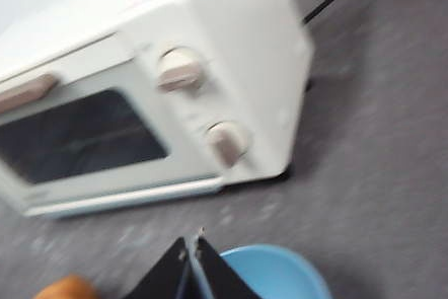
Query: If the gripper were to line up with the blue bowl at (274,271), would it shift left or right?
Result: Right
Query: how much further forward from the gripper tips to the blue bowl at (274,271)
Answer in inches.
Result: 5.9 in
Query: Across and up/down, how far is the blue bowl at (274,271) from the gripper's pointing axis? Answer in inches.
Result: Right: 2.3 in and down: 4.4 in
